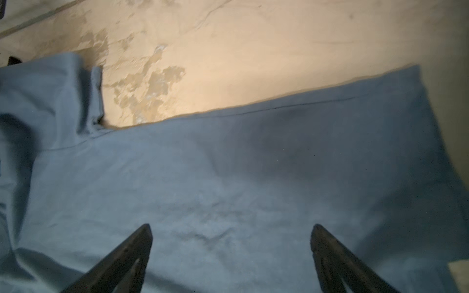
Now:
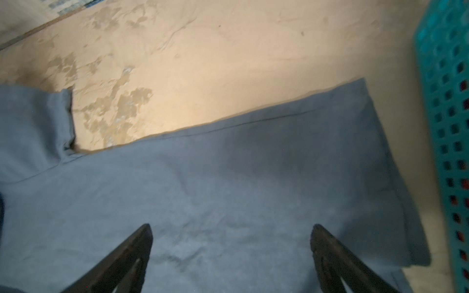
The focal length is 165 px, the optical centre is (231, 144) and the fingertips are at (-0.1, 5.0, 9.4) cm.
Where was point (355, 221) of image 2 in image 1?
[399, 213]
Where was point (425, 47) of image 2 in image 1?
out of view
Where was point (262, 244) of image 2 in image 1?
[295, 229]
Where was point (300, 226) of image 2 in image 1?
[337, 215]
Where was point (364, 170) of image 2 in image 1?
[413, 160]
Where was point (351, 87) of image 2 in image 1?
[403, 74]
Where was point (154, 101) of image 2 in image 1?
[187, 80]
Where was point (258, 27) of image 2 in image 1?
[302, 8]
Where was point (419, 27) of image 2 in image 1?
out of view
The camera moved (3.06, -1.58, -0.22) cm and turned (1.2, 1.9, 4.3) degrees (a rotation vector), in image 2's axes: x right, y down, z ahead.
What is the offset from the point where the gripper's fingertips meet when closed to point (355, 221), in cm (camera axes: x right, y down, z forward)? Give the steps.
Same point in image 1: (399, 213)
Lens distortion: small
With the camera's turn undone = (399, 213) rotated by (-1.2, -1.9, -4.3) degrees = (394, 202)
Shift in x = 394 - 355 = 39 px
Pixels from centre = 394 - 231 = 163 px
Depth = (focal length * move right - pixels from centre * move ahead) / shift = (165 * 3.06 - 163 * (-0.22)) / 39 = (504.9 - (-35.86)) / 39 = 540.76 / 39 = 13.9 cm
Right of the camera: about 10.4 cm
Down from the camera: about 6.0 cm
From the fingertips = (right, down, depth) - fingertips = (10.4, 6.0, 13.9) - (-0.1, 5.0, 9.4) = (10.5, 1.0, 4.5) cm
Would closing now pinch that exact spot? no
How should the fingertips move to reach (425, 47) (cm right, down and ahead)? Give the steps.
Same point in image 1: out of view, so can't triangulate
Depth: about 12.9 cm
Right of the camera: about 15.2 cm
Down from the camera: about -7.1 cm
From the fingertips = (right, down, depth) - fingertips = (15.2, -7.1, 12.9) - (-0.1, 5.0, 9.4) = (15.3, -12.1, 3.5) cm
Would closing now pinch that exact spot? no
